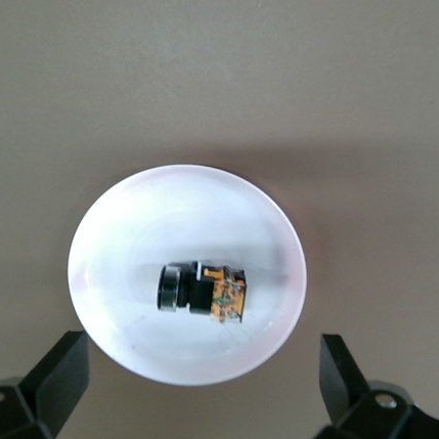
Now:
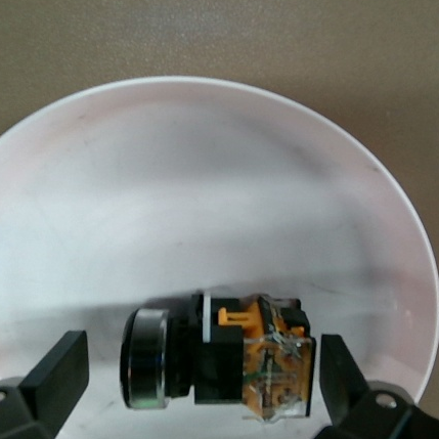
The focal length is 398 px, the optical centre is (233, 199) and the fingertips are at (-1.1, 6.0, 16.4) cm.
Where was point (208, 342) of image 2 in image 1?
[199, 280]
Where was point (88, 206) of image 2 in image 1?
[148, 214]
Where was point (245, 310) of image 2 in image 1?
[217, 271]
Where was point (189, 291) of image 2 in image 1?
[191, 260]
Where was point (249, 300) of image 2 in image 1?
[219, 268]
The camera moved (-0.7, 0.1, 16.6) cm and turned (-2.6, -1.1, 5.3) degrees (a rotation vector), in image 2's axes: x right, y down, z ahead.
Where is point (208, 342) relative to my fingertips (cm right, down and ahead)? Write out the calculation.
In image 1: (199, 280)
Lens distortion: small
With the camera's turn undone = (199, 280) rotated by (2.6, 1.1, -5.3) degrees = (214, 264)
Parallax in y = 264 - 342 = -78 px
Pixels from centre = 264 - 199 = 65 px
Depth = (focal length × move down - pixels from centre × move ahead) / parallax = (398 × 0.1 - 65 × 16.6) / (-78) = (39.8 - 1079) / (-78) = -1039.2 / (-78) = 13.3 cm
Right of the camera = (x - centre x) × depth / focal length = (208 - 233) × 13.3 / 398 = -0.8 cm
Down from the camera = (y - centre y) × depth / focal length = (342 - 199) × 13.3 / 398 = 4.8 cm
Offset = (right, down, depth) - fingertips = (-0.8, 4.8, 13.3) - (-1.1, 6.0, 16.4) = (0.3, -1.2, -3.1) cm
Would the fingertips close on that exact spot? maybe
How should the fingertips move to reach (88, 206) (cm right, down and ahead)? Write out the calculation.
In image 1: (148, 214)
Lens distortion: small
With the camera's turn undone = (148, 214) rotated by (2.6, 1.1, -5.3) degrees = (157, 203)
Parallax in x = 157 - 88 = 69 px
Pixels from centre = 157 - 233 = -76 px
Depth = (focal length × move right - pixels from centre × move ahead) / parallax = (398 × (-0.7) - (-76) × 16.6) / 69 = (-278.6 - (-1261.6)) / 69 = 983 / 69 = 14.2 cm
Right of the camera = (x - centre x) × depth / focal length = (88 - 233) × 14.2 / 398 = -5.2 cm
Down from the camera = (y - centre y) × depth / focal length = (206 - 199) × 14.2 / 398 = 0.2 cm
Offset = (right, down, depth) - fingertips = (-5.2, 0.2, 14.2) - (-1.1, 6.0, 16.4) = (-4.1, -5.8, -2.2) cm
Would the fingertips close on that exact spot? no
